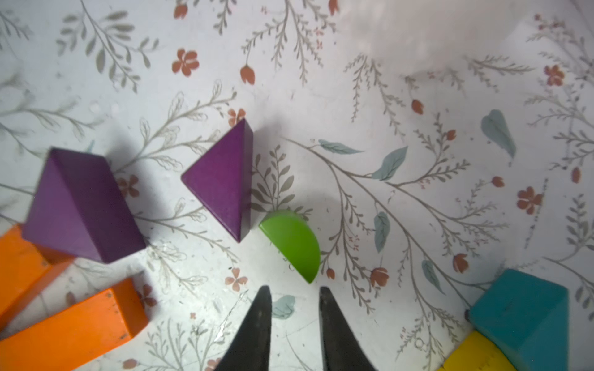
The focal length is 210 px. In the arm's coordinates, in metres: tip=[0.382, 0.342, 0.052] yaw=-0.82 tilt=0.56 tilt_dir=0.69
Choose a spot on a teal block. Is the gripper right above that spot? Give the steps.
Teal block: at (520, 314)
Where the gripper would land: (293, 275)
Offset right in the picture ≈ 0.123 m
Offset up in the picture ≈ -0.013 m
Picture right, in the arm's axes = (cos(yaw), sin(yaw)) = (cos(-0.82), sin(-0.82)) = (0.682, -0.731)
Picture up, in the arm's axes = (-sin(yaw), cos(yaw)) = (0.731, 0.682)
Move = offset right × picture right + offset up × picture up = 0.123 × (0.682, -0.731) + (-0.013) × (0.731, 0.682) = (0.074, -0.099) m
Goal = tip + move = (0.382, 0.342) + (0.074, -0.099) = (0.456, 0.243) m
Distance to move = √(0.074² + (-0.099)²) = 0.124 m
Lined up (within 0.02 m)? 0.124 ≥ 0.02, so no
